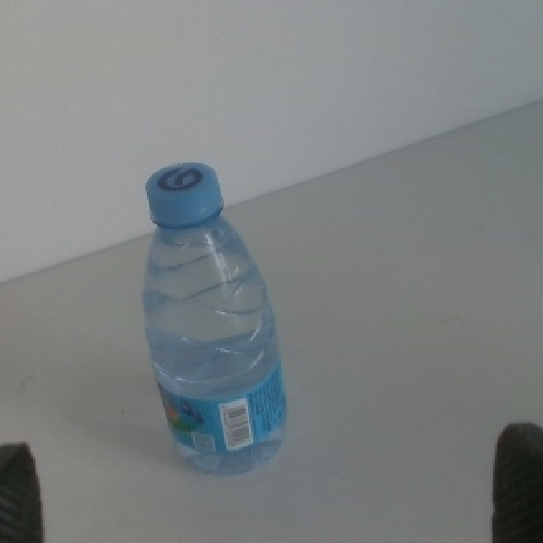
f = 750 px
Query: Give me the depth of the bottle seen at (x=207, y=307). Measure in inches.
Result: 13.3 inches
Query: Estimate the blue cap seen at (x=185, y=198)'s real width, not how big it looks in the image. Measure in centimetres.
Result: 3.0 centimetres
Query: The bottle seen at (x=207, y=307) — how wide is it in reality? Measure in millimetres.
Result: 61 millimetres
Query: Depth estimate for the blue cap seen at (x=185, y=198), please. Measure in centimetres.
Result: 31.7 centimetres
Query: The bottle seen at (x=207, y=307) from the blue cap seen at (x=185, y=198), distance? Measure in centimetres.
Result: 5.2 centimetres
